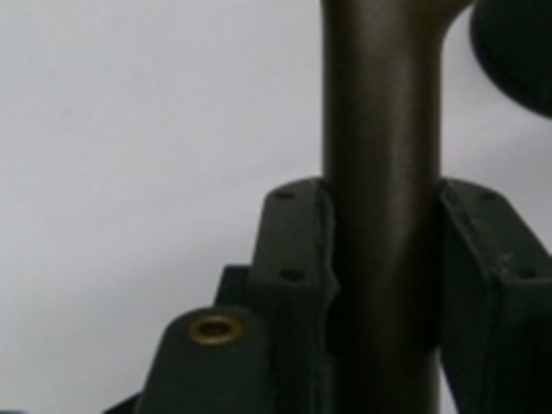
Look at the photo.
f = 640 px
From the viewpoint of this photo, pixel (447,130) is twenty-three centimetres away.
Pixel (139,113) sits twenty-four centimetres from the camera.
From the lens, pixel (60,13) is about twenty-six centimetres away.
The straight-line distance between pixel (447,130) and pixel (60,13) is sixteen centimetres.
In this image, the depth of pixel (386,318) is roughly nine centimetres.
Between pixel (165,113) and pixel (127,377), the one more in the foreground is pixel (127,377).
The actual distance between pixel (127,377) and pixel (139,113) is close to ten centimetres.
